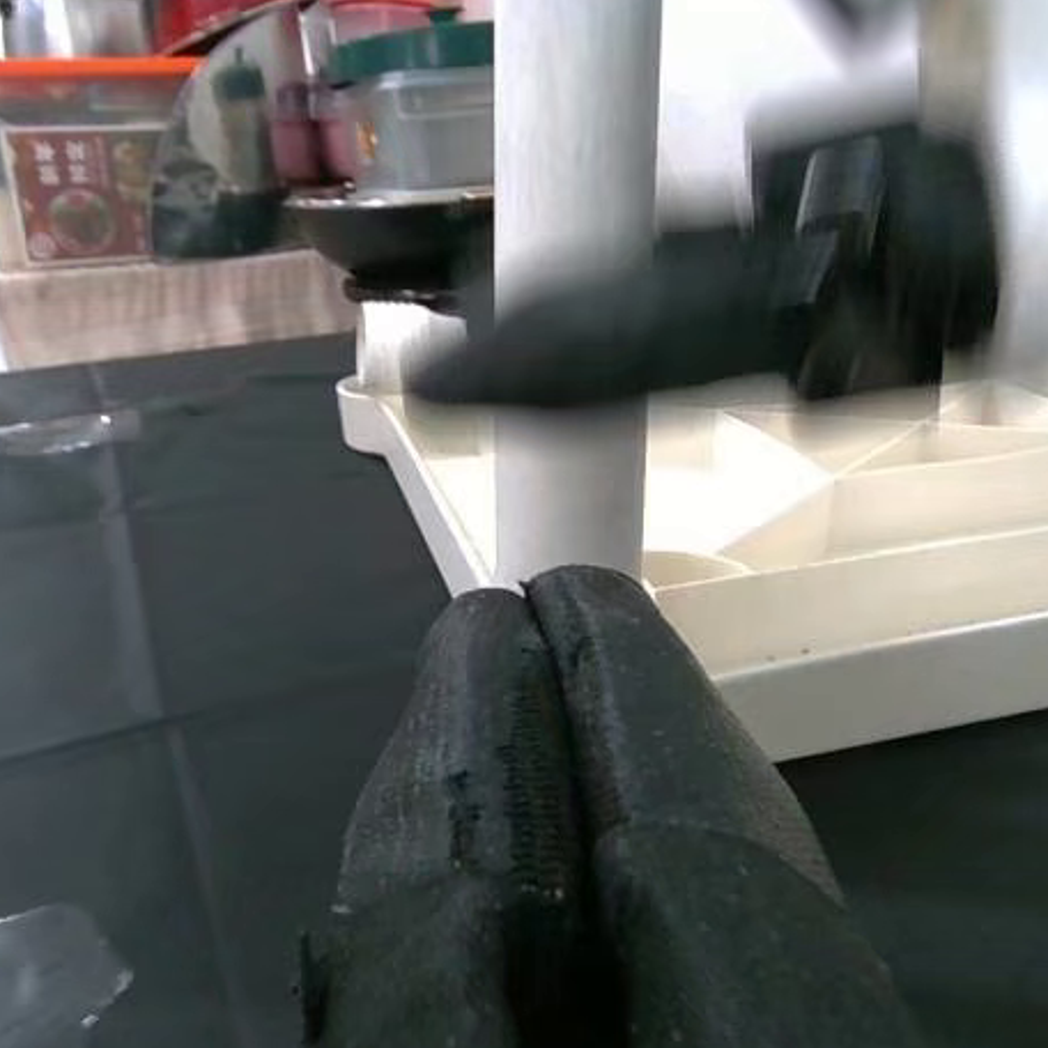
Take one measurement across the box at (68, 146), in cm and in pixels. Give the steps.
Physical size ≈ 24.1 cm
Edges: (67, 61), (71, 266)
Apparent size = √((71 − 67)² + (266 − 61)²) = 205 px
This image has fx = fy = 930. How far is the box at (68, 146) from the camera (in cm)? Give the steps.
Distance = focal length × physical size ÷ apparent size = 930 × 24.1 ÷ 205 = 109.3 cm
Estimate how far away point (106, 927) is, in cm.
23.1
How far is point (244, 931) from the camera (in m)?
0.23
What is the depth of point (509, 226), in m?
0.20
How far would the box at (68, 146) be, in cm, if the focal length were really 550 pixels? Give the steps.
Distance = focal length × physical size ÷ apparent size = 550 × 24.1 ÷ 205 = 64.7 cm
